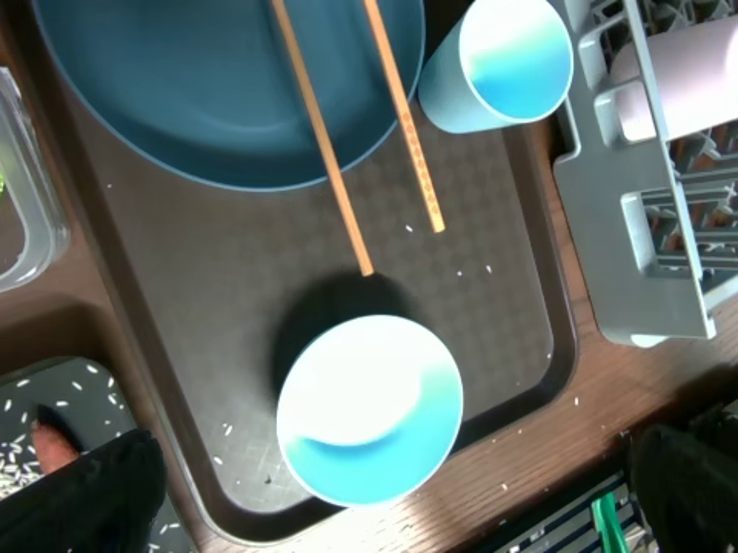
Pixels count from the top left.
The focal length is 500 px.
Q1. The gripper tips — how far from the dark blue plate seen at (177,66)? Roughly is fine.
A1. 28 centimetres

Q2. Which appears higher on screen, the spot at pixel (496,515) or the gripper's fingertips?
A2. The gripper's fingertips

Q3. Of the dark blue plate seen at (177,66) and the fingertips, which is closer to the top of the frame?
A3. The dark blue plate seen at (177,66)

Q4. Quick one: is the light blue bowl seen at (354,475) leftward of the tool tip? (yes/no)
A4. Yes

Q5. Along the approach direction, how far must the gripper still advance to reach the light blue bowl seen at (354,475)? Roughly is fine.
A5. 17 centimetres

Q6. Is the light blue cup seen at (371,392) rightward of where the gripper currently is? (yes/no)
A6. No

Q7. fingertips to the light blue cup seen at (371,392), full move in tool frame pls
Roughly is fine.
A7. Left: 2 centimetres, down: 15 centimetres and forward: 21 centimetres

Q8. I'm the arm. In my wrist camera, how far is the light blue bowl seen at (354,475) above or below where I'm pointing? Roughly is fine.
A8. Down: 19 centimetres

